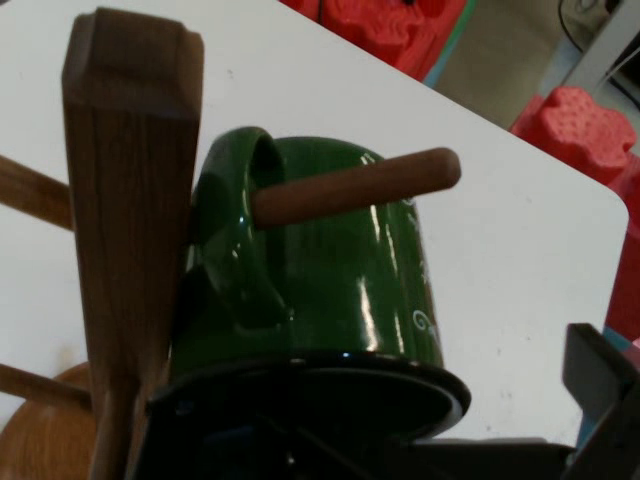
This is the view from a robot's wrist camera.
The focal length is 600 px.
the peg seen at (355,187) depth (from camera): 0.125 m
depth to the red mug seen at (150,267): no red mug in view
